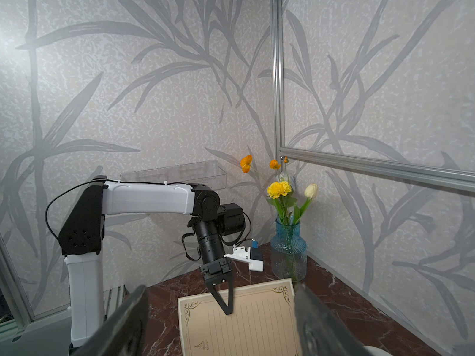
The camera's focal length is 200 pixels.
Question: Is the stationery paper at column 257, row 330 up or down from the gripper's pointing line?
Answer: down

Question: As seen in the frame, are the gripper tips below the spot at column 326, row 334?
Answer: no

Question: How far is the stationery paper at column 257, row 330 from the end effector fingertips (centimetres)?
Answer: 42.1cm

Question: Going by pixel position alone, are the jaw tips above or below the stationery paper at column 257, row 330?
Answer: above

